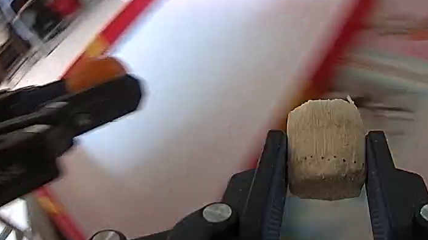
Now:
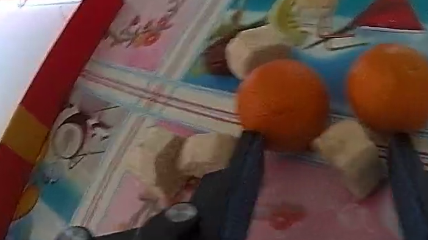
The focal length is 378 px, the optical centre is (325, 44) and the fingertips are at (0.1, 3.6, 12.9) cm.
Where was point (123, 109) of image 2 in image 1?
[417, 95]
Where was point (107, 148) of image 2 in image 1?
[412, 129]
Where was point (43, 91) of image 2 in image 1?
[322, 71]
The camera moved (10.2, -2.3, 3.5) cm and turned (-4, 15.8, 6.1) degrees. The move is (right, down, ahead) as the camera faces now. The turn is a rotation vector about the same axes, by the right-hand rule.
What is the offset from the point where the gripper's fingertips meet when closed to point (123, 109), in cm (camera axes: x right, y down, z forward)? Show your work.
In image 1: (417, 95)
Lens distortion: too large to triangulate
Depth by eye ~ 17.6 cm
Right of the camera ~ -10.6 cm
Down from the camera ~ 3.4 cm
Offset = (right, down, depth) - fingertips = (-10.6, 3.4, 17.6) - (0.1, 3.6, 12.9) = (-10.7, -0.2, 4.7) cm
Between the fingers? no
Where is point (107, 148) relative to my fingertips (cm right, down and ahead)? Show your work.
In image 1: (412, 129)
Lens distortion: too large to triangulate
Depth by eye ~ 16.1 cm
Right of the camera ~ -10.9 cm
Down from the camera ~ 5.2 cm
Offset = (right, down, depth) - fingertips = (-10.9, 5.2, 16.1) - (0.1, 3.6, 12.9) = (-11.0, 1.6, 3.2) cm
Between the fingers? no
